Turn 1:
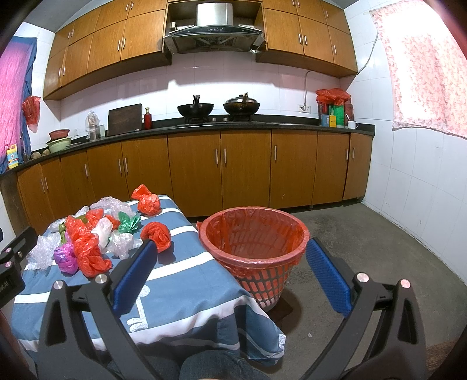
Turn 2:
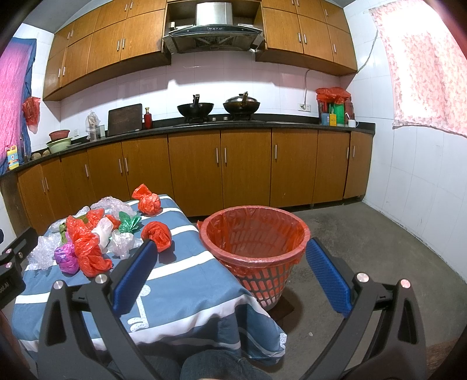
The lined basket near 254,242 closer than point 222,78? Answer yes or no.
yes
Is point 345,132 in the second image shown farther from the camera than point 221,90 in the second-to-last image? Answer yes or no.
no
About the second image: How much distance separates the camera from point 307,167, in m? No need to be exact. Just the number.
1.38
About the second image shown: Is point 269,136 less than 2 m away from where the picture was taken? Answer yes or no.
yes
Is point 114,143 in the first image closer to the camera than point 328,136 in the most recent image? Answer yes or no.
yes
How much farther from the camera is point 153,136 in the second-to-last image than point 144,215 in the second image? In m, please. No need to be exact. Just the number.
0.63
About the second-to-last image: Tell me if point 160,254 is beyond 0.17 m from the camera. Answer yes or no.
yes
